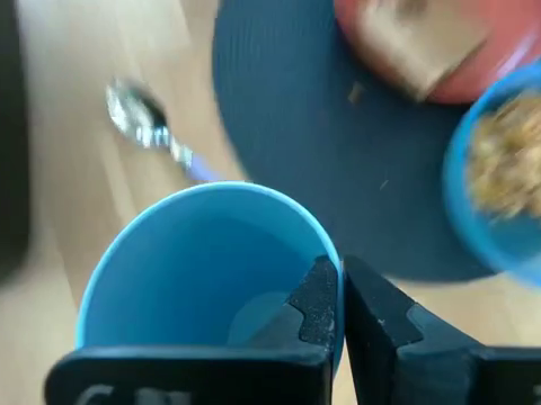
**Question:** I need the actual distance from the spot at (523, 295) to the spot at (20, 104), not the on-screen one.
Options: 19.0 centimeters | 40.7 centimeters | 86.9 centimeters | 8.9 centimeters
**Answer:** 40.7 centimeters

**Question:** The light blue plastic cup seen at (206, 280) — depth?
Options: 8.2 centimeters | 14.9 centimeters
**Answer:** 14.9 centimeters

**Question:** Report the depth value at the spot at (148, 228).
Options: 12.1 centimeters | 18.3 centimeters | 8.0 centimeters | 5.3 centimeters
**Answer:** 12.1 centimeters

**Question:** what is distance between the spot at (24, 376) and the light blue plastic cup seen at (206, 280)
Options: 20.7 centimeters | 10.9 centimeters
**Answer:** 20.7 centimeters

**Question:** Using depth, how far is the spot at (433, 71) from the spot at (510, 257)?
Options: 31.9 centimeters | 15.2 centimeters
**Answer:** 15.2 centimeters

**Question:** Range to the spot at (24, 376)?
Options: 26.6 centimeters | 88.1 centimeters | 48.4 centimeters | 14.6 centimeters
**Answer:** 26.6 centimeters

**Question:** Not the pixel distance, the real one: how far is the spot at (213, 82) from the spot at (148, 228)?
Options: 91.1 centimeters | 19.5 centimeters | 42.2 centimeters
**Answer:** 19.5 centimeters

